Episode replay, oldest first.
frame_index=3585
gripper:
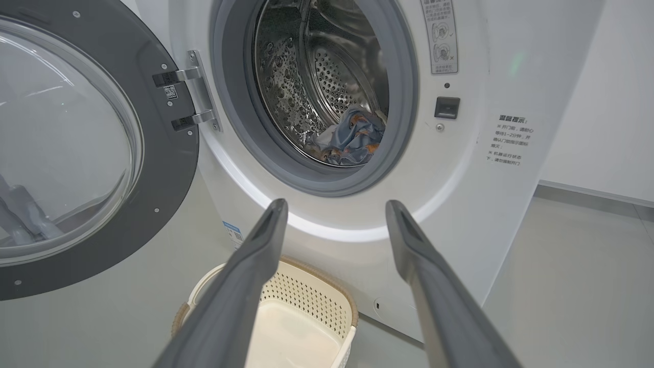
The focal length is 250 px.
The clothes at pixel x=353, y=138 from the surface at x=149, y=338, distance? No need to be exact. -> They're about 59 centimetres apart.
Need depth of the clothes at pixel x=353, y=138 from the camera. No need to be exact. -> Looks like 47 centimetres.
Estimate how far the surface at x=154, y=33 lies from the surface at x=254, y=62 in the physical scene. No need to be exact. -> About 15 centimetres.
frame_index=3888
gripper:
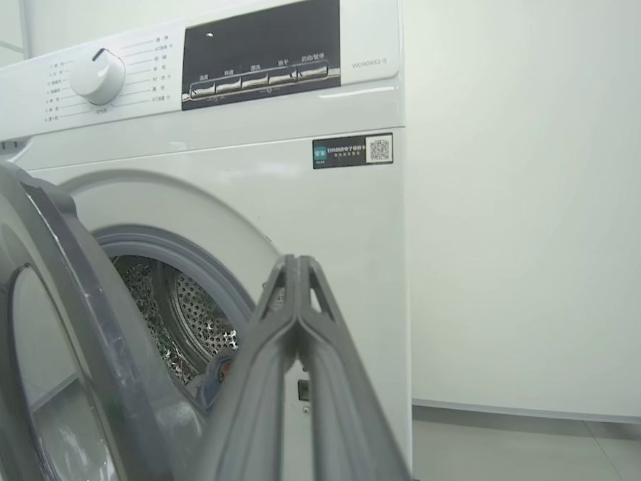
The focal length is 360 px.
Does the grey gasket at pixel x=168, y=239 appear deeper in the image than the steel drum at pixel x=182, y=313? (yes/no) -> no
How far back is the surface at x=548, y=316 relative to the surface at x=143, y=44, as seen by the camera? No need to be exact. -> By about 56 centimetres.
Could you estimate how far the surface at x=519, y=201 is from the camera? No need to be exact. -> Roughly 81 centimetres from the viewpoint.
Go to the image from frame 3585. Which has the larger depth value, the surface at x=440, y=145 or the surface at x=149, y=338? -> The surface at x=149, y=338, by depth.
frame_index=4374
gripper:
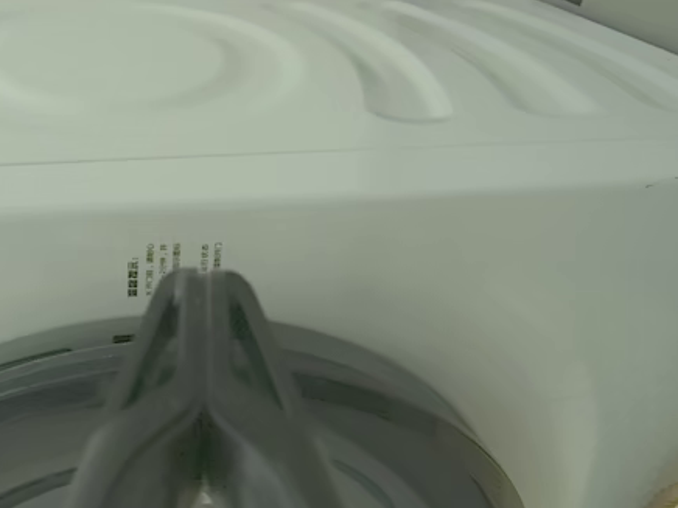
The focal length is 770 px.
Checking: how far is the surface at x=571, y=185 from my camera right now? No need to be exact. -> That's 38 centimetres.
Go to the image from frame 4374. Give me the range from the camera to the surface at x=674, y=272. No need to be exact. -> 42 centimetres.
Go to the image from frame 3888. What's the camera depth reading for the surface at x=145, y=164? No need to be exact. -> I'd say 29 centimetres.
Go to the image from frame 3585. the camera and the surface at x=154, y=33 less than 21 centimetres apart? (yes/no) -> no
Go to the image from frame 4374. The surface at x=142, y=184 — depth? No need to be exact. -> 33 centimetres, roughly.
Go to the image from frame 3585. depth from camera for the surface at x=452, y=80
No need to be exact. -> Somewhere near 23 centimetres.
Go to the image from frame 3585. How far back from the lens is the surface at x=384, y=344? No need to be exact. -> Approximately 48 centimetres.
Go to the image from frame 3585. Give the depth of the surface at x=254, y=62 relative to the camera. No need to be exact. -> It's 42 centimetres away.
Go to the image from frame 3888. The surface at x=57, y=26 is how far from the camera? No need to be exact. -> It's 72 centimetres away.
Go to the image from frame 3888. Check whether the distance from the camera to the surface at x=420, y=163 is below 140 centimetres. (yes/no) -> yes
